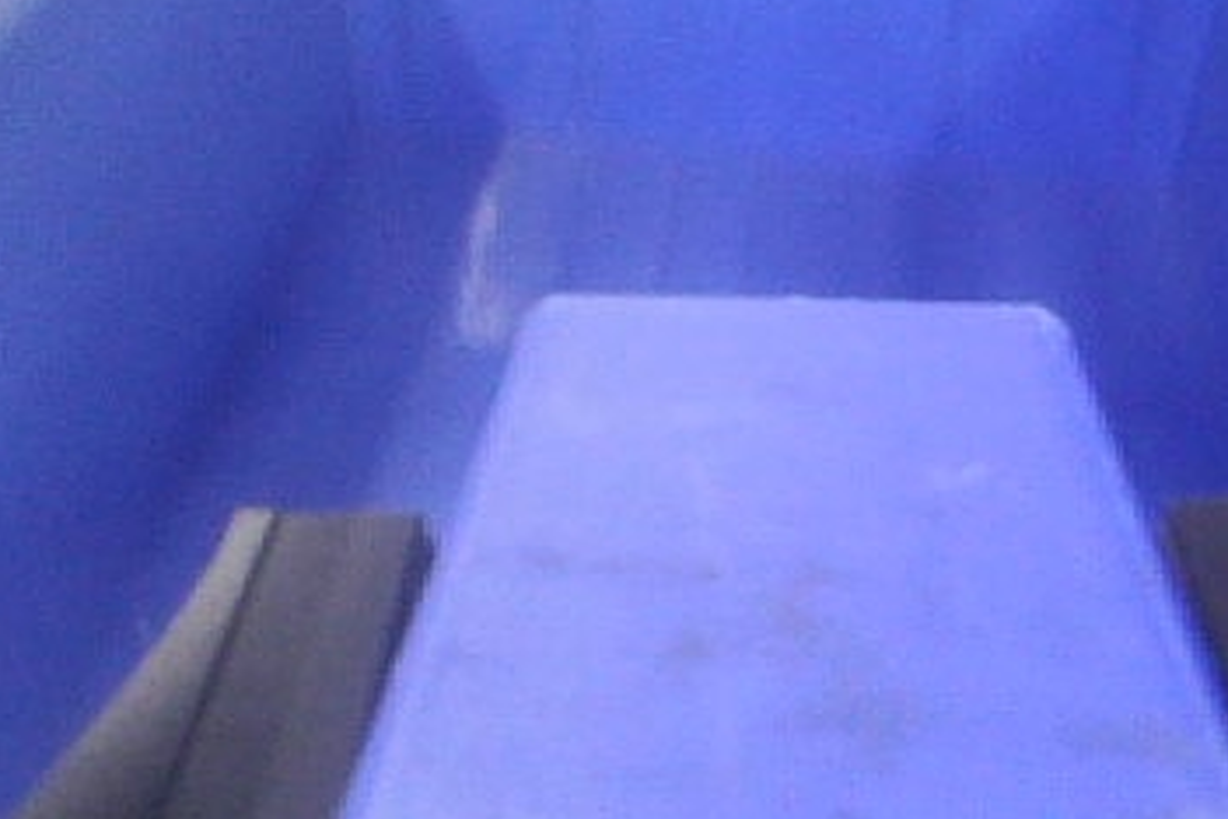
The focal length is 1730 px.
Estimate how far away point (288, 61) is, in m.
0.578
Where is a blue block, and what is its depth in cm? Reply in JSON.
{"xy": [795, 666], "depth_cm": 8.3}
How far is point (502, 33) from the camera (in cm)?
63.6
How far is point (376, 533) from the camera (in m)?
0.108
